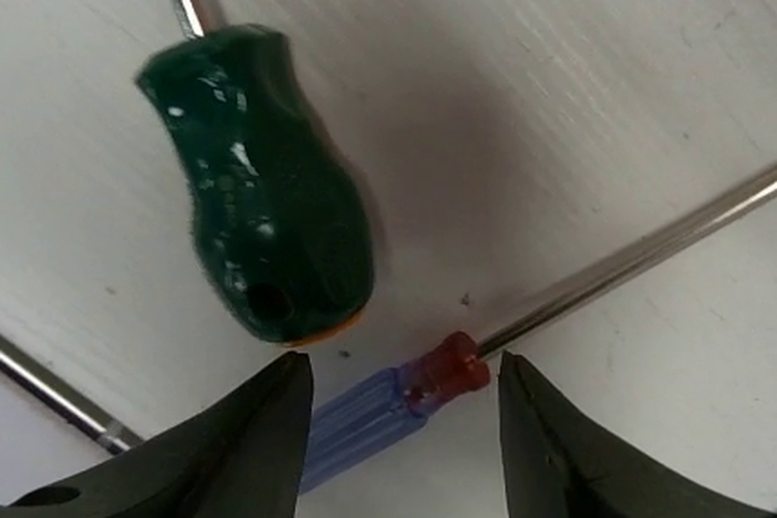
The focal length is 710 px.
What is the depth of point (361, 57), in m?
0.140
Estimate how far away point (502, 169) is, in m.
0.148
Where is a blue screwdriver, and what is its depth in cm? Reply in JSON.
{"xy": [370, 413], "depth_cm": 17.2}
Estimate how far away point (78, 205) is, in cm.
16.5
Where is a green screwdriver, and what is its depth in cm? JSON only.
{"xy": [261, 192], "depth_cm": 12.9}
